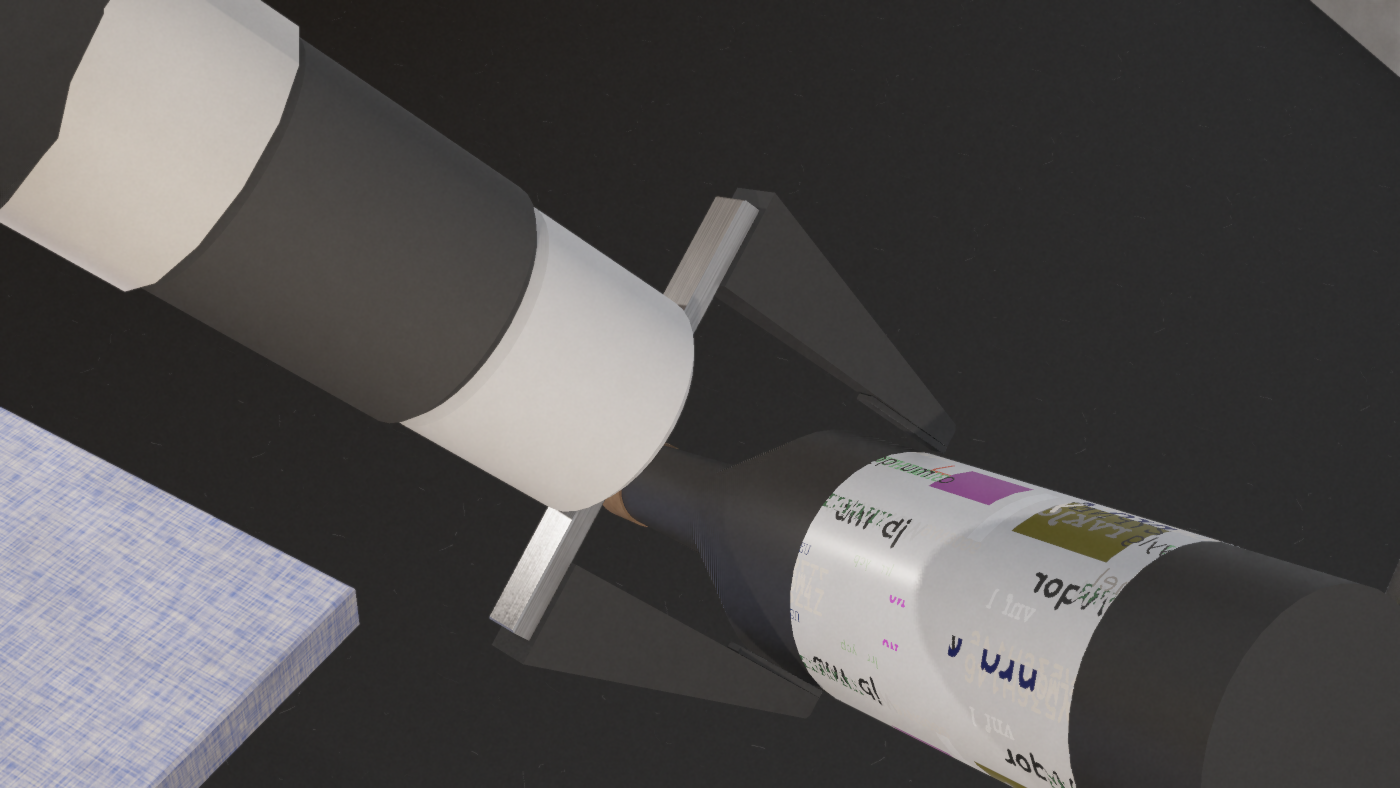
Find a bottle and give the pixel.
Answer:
(1036,621)

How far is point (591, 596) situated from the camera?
0.475m

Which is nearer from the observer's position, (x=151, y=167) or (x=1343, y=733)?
(x=151, y=167)

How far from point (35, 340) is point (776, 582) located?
74.05 inches

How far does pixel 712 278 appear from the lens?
480 mm

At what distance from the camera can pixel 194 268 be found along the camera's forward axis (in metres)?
0.391

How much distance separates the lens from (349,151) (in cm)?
39.7

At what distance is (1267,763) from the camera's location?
0.407m

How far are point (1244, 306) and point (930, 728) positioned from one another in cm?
199.4

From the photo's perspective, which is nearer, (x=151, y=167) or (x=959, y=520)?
(x=151, y=167)

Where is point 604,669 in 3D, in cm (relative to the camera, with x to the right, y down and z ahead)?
(-2.5, 7.1, 48.1)

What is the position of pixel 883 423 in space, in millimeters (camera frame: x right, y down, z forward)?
(213, 34, 2173)

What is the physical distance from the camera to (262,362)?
7.238 feet

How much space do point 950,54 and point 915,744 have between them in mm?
1284

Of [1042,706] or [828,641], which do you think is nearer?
[1042,706]

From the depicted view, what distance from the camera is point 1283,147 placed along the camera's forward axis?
8.640ft

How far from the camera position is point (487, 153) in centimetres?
254.1
